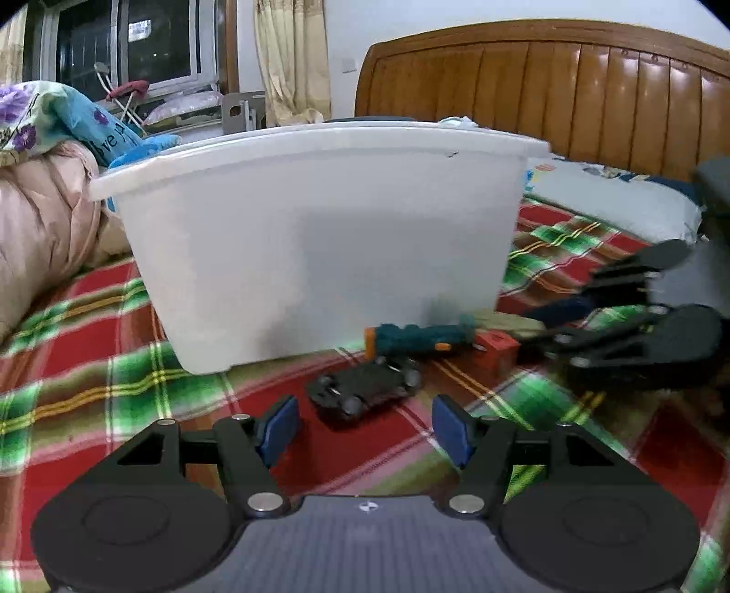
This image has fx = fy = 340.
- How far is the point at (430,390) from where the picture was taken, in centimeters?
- 18 cm.
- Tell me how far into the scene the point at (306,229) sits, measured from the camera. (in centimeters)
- 17 cm.
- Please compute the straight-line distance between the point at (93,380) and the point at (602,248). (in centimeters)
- 56 cm.
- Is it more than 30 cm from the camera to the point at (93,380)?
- Nope.
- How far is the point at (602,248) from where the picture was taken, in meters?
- 0.37 m.
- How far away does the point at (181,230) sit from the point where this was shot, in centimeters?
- 15 cm.
